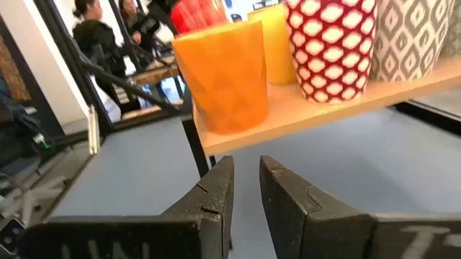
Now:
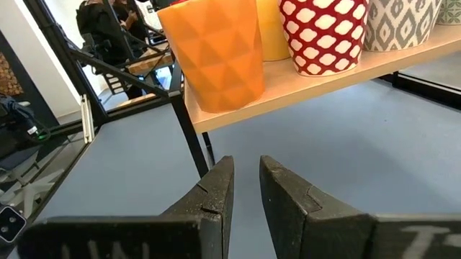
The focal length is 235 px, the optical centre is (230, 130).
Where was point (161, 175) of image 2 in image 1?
[166, 191]
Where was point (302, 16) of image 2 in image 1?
[311, 49]
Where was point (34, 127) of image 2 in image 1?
[41, 136]
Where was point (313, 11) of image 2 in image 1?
[322, 45]
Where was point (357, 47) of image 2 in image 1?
[363, 78]
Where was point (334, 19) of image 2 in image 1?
[342, 53]
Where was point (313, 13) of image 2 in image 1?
[322, 47]
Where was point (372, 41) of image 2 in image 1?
[377, 71]
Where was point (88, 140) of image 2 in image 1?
[93, 152]
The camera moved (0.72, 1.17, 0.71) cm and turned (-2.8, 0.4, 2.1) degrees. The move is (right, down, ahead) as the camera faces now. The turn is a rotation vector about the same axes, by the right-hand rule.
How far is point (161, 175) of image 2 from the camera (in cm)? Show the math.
Match in image 1: (166, 191)
Lens distortion: small
With the camera's turn undone = (166, 191) rotated by (2.8, -0.4, -2.1) degrees = (167, 181)
Parallax in x = 167 - 161 = 6 px, too small to triangulate
Estimated depth: about 38.2 cm
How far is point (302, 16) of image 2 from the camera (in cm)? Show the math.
Match in image 1: (311, 49)
Lens distortion: small
With the camera's turn undone = (311, 49) rotated by (2.8, -0.4, -2.1) degrees = (307, 33)
Parallax in y = 33 - 16 = 17 px
Pixels from centre = 33 - 130 = -97 px
Depth = (focal length * move down - pixels from centre * move ahead) / parallax = (235 * 1.17 - (-97) * 0.71) / 17 = (274.95 - (-68.87)) / 17 = 343.82 / 17 = 20.2 cm
